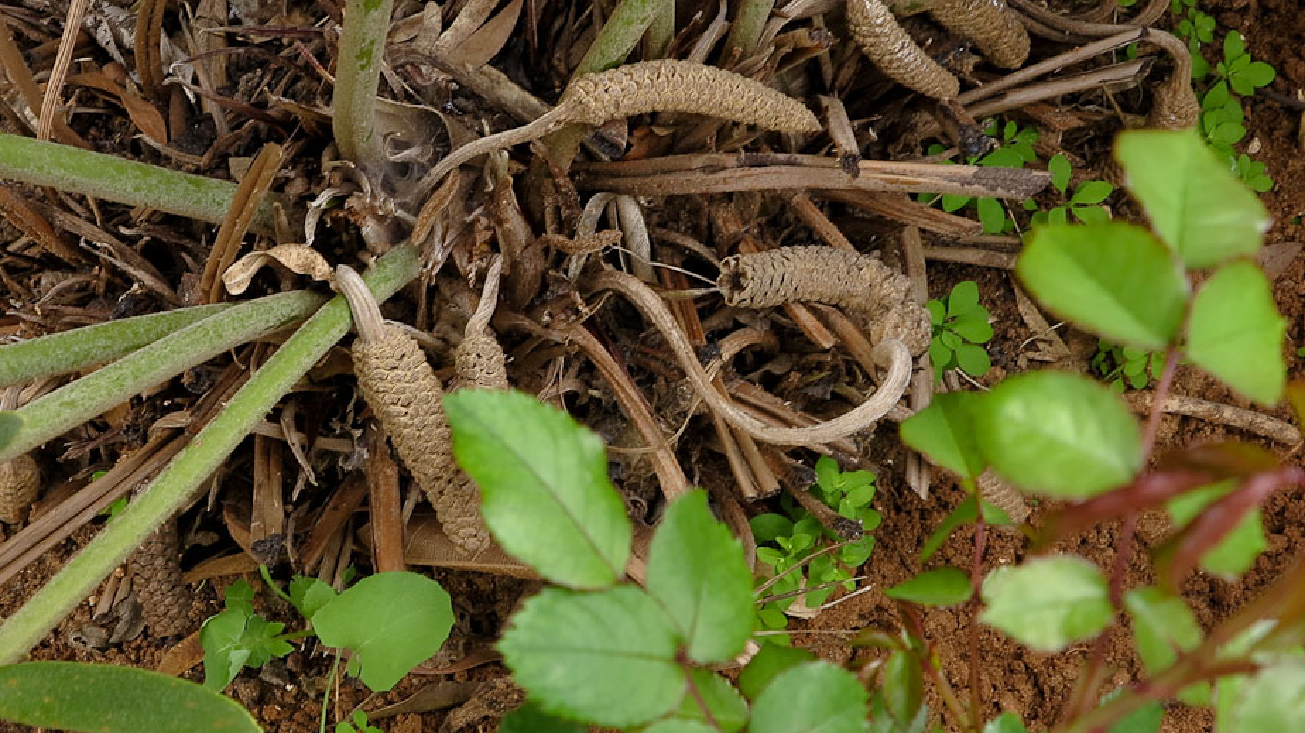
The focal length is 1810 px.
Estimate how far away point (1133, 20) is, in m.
1.02
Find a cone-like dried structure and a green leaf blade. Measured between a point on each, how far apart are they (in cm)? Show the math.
Cone-like dried structure: at (682, 98), depth ≈ 85.7 cm
Green leaf blade: at (109, 702), depth ≈ 68.7 cm
Gap in the image plane ≈ 32.8 cm
Depth gap = 85.7 − 68.7 = 17.0 cm
Total distance = √(gap in the image plane² + depth gap²) = √(32.8² + 17.0²) = 36.9 cm
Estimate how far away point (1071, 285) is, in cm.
52.9
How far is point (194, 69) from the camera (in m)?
0.97
